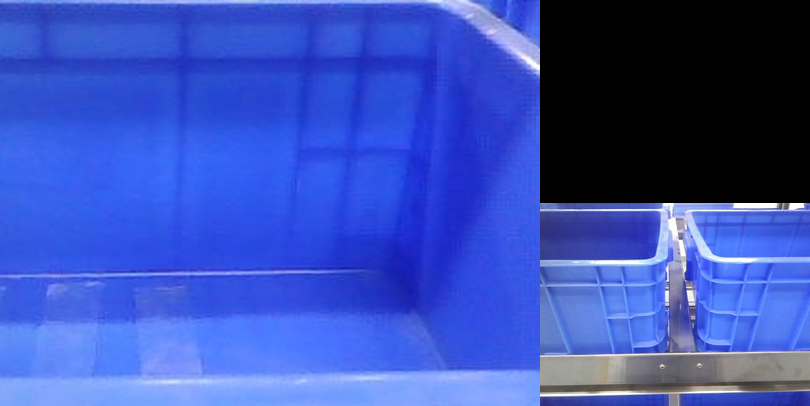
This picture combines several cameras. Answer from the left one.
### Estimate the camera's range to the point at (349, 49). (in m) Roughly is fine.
0.48 metres.

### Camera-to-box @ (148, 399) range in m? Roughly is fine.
0.18 metres.

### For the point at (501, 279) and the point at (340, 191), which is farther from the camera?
The point at (340, 191).

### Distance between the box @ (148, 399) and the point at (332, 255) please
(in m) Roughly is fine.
0.36 metres.

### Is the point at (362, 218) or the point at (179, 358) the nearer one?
The point at (179, 358).

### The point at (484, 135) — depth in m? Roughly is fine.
0.43 metres.

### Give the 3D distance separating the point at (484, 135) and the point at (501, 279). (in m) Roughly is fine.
0.07 metres.

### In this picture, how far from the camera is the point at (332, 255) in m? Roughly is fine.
0.54 metres.

